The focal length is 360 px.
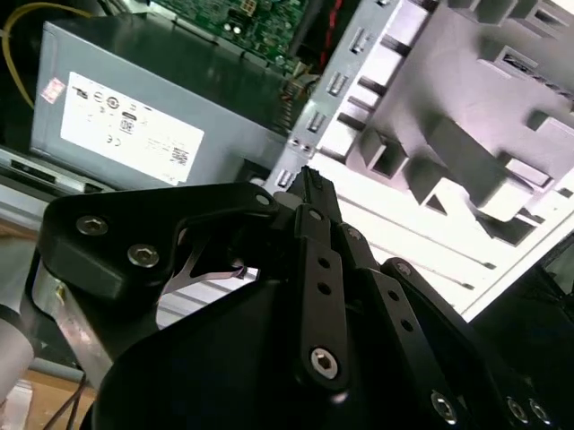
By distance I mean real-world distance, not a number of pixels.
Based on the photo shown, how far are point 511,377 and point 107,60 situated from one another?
0.220 m

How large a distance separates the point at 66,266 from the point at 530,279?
157.9 centimetres

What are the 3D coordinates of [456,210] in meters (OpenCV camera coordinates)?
(0.193, -0.001, 0.401)

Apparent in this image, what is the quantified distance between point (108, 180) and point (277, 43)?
18.6 centimetres

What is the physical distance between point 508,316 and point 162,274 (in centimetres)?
182.7

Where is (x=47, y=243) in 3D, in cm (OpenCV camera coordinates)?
(-4.9, 0.6, 7.3)

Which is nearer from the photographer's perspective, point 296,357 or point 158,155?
point 296,357

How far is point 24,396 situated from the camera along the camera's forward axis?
83.6 cm

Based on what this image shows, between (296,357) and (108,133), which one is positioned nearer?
(296,357)

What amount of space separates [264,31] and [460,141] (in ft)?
0.641

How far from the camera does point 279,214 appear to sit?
124mm

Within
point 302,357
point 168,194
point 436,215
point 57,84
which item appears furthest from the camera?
point 436,215

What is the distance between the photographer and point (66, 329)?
7.7 cm

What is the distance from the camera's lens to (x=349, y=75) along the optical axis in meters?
0.174

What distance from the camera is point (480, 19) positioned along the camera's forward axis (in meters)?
0.287

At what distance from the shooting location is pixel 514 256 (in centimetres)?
43.9

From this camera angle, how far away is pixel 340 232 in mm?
127

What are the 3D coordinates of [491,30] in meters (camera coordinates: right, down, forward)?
(0.178, -0.158, 0.304)

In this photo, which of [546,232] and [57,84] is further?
[546,232]

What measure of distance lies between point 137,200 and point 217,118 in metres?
0.123

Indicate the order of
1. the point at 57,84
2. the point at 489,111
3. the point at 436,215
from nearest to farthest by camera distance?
the point at 57,84 → the point at 489,111 → the point at 436,215

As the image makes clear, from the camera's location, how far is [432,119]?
0.347 metres

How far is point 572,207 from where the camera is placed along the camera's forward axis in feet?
1.313
